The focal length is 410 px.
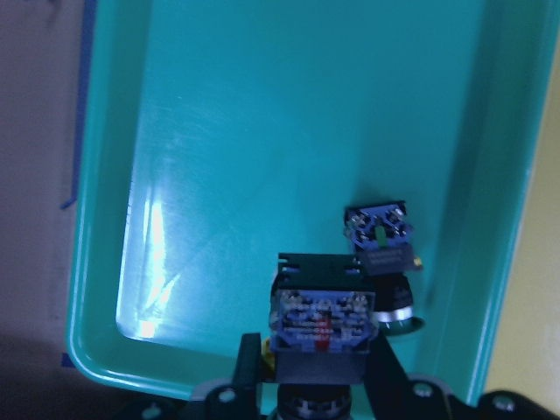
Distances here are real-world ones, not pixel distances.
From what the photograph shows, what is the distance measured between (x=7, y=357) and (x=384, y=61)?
0.315 meters

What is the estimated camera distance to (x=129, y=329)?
26.9cm

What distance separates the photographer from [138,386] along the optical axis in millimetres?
247

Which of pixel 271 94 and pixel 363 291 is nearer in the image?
pixel 363 291

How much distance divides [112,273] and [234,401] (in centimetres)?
17.5

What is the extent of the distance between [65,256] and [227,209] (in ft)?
0.369

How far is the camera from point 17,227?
26.5 centimetres

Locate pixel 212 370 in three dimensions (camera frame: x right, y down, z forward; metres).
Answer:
(-0.045, 0.103, 0.262)

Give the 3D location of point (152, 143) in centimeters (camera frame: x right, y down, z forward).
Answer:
(-8.1, -4.2, 25.7)

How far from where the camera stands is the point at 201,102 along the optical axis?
0.254 meters

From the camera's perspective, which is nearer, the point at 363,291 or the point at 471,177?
the point at 363,291

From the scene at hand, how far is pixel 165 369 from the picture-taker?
0.256 meters

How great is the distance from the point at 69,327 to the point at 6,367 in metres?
0.075

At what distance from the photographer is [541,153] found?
256 mm

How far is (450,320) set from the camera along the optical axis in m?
0.262

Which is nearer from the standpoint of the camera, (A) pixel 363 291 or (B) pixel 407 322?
(A) pixel 363 291

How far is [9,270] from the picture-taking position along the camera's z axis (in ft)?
0.880

